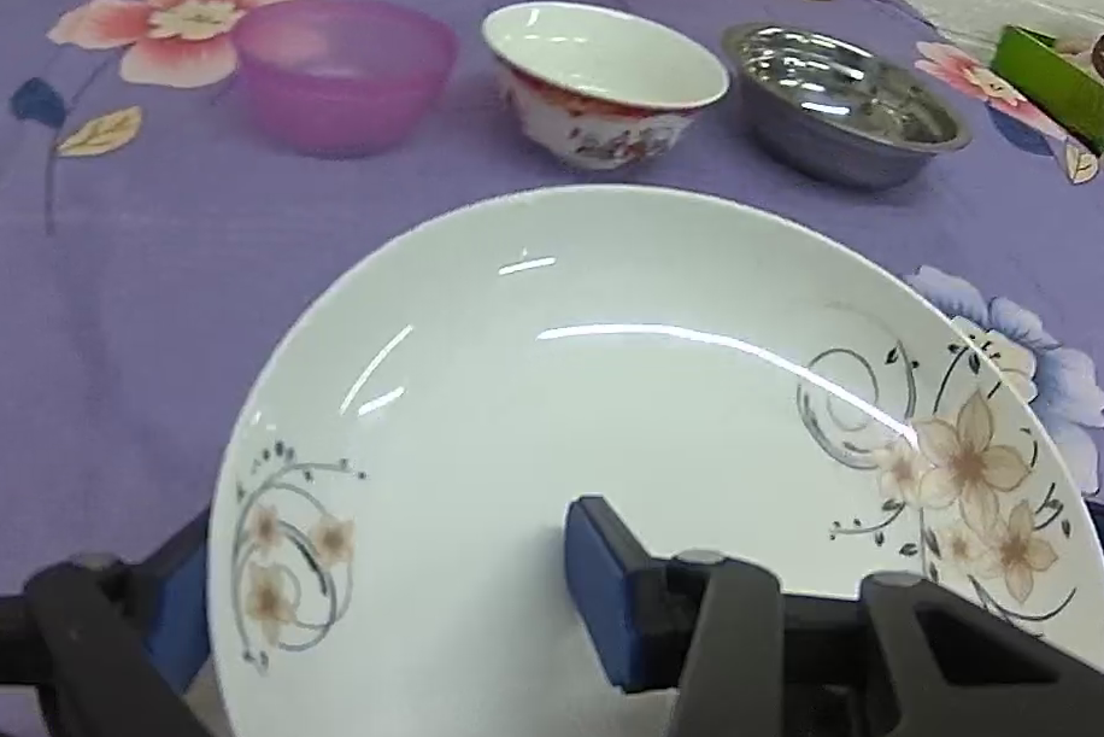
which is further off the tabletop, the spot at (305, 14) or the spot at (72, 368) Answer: The spot at (305, 14).
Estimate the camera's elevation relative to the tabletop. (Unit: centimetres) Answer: Around 19.2cm.
